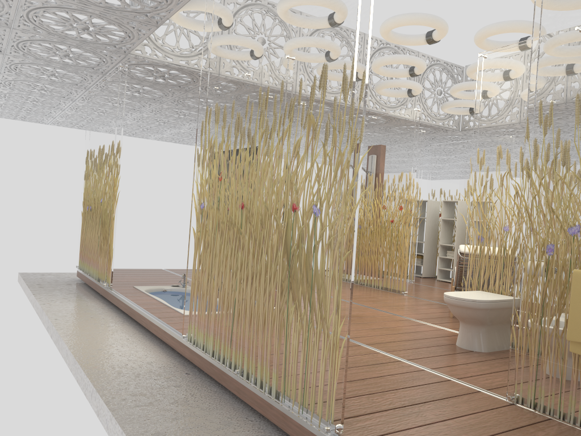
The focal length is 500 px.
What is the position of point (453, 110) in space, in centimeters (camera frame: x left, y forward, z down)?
(-287, 888, -189)

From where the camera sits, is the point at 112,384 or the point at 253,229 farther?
the point at 112,384

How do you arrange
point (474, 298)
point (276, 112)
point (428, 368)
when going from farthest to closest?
1. point (474, 298)
2. point (428, 368)
3. point (276, 112)

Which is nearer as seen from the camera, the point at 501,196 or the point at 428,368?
the point at 428,368

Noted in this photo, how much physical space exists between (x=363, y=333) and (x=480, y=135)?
2.09 metres

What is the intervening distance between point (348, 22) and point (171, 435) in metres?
2.16

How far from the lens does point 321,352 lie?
2304mm

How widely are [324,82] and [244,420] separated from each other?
1.84m

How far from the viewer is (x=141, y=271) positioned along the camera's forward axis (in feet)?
24.9

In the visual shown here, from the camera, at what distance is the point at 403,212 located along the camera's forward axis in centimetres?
707

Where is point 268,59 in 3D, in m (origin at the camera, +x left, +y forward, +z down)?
(0.13, 2.89, -0.91)

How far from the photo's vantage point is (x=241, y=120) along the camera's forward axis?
3120 millimetres

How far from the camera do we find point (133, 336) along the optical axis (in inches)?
172

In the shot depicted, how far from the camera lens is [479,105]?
4625mm

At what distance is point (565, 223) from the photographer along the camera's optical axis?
2.65 metres

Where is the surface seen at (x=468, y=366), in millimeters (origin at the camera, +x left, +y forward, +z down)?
(-1268, 3574, 1054)

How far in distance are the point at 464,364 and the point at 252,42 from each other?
2.64 m

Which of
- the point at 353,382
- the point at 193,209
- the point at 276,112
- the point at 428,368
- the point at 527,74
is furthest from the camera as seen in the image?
the point at 527,74

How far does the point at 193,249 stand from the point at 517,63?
10.3 feet

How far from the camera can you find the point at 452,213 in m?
9.35

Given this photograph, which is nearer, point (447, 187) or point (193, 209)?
point (193, 209)

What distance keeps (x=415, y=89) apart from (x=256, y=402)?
5.91m

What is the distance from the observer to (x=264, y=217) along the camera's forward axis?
2812mm
